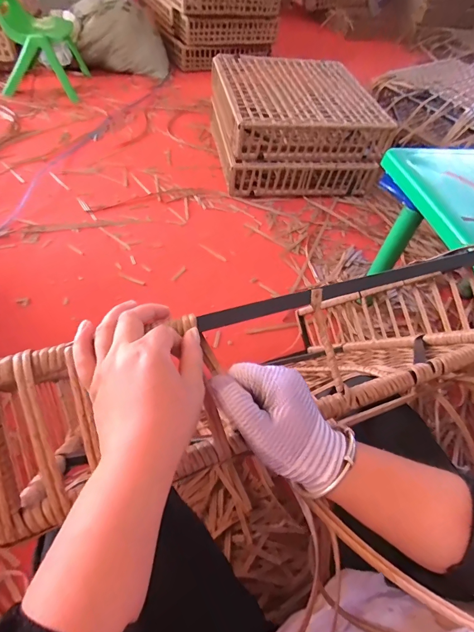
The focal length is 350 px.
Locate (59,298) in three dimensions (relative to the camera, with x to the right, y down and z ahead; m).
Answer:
(-0.583, -0.058, 1.149)

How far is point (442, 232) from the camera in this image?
722mm

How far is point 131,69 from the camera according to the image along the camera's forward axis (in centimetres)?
225.9

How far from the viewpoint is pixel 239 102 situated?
1394 millimetres

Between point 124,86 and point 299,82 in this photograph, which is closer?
point 299,82

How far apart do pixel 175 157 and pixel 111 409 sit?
1694mm

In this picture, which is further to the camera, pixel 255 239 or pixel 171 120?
pixel 171 120

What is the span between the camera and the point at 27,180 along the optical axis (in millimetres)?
1514

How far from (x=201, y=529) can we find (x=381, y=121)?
1.52 meters

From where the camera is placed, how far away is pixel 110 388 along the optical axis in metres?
0.25

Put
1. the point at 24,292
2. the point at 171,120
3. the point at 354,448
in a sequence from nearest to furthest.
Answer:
the point at 354,448
the point at 24,292
the point at 171,120

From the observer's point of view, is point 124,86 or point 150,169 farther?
point 124,86

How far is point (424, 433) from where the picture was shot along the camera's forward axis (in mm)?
391

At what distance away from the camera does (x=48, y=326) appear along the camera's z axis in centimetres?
108.4

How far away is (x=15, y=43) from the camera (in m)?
2.08

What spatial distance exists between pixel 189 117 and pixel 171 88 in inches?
17.40

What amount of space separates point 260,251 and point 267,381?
1101mm

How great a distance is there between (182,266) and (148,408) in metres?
1.03

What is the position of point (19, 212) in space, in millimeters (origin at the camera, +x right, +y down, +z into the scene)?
(-872, -416, 1401)

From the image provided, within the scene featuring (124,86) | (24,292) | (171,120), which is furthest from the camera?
(124,86)

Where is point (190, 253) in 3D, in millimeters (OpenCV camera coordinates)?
(-169, -229, 1289)

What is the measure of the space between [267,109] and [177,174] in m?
0.48

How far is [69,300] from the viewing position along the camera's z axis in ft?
3.76
